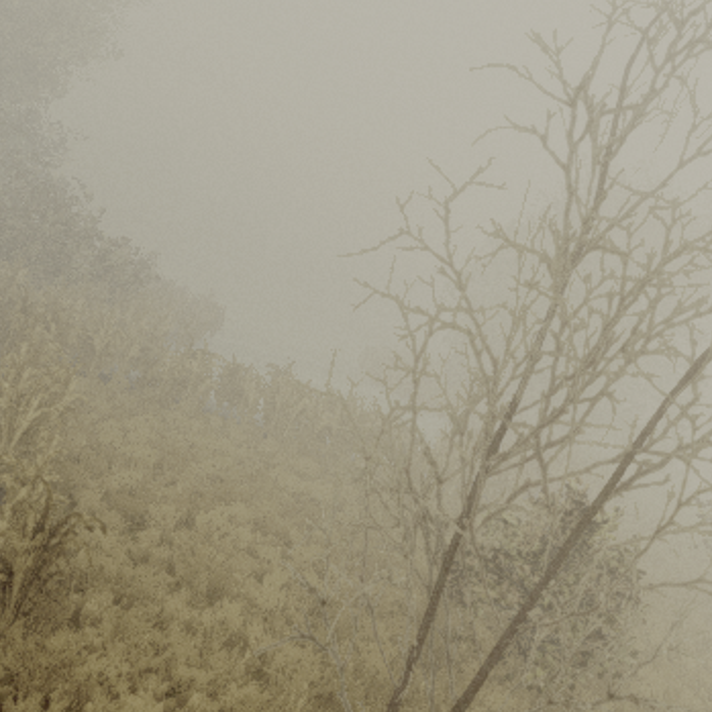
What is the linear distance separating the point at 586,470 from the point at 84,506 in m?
7.82

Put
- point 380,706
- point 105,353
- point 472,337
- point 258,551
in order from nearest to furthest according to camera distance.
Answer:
point 472,337, point 380,706, point 258,551, point 105,353

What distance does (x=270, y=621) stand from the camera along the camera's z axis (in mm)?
9930

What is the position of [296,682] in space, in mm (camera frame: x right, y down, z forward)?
(-670, 3748, 8350)

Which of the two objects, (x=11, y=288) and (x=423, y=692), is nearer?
(x=423, y=692)

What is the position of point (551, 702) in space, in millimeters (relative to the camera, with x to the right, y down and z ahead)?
(1812, 3103, 6410)

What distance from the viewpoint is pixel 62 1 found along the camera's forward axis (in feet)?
93.4

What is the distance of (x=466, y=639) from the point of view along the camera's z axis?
10902 mm

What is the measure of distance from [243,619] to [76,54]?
29.5m

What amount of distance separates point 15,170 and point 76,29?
24.1 ft

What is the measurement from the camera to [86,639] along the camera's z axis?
8028 mm

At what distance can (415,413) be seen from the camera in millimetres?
8610

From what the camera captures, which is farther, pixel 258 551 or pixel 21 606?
pixel 258 551

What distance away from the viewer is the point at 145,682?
7679 millimetres

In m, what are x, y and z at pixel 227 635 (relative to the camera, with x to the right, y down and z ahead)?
(-1.62, 3.49, 9.06)

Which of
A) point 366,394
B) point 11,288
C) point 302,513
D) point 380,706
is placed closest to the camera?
point 380,706

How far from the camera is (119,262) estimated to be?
2591 cm

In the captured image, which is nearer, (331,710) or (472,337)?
(472,337)

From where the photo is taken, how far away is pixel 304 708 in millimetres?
8237

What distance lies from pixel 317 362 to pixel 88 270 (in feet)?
58.2

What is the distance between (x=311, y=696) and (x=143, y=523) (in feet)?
15.6

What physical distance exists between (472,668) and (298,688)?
3.19 meters
